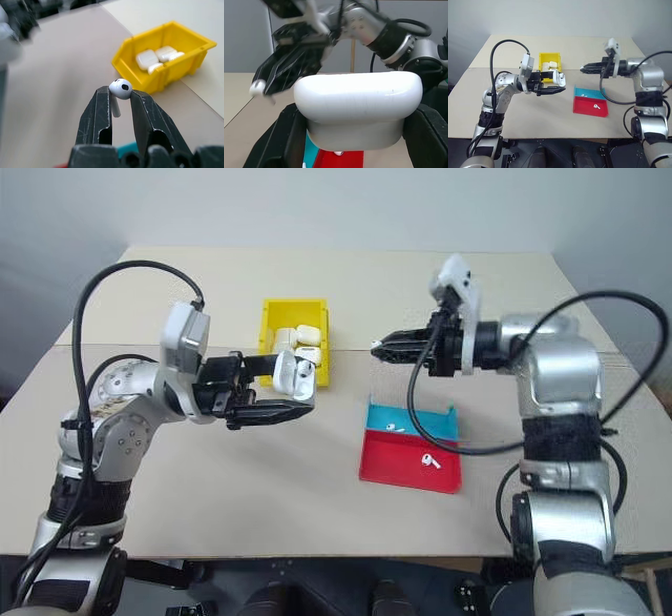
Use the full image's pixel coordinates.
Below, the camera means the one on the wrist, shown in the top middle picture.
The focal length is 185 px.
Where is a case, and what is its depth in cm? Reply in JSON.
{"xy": [357, 104], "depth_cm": 7.3}
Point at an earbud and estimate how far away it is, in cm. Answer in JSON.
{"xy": [257, 88], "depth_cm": 15.5}
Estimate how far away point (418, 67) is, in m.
0.289
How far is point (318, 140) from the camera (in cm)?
9.3
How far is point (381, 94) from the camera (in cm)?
7.3
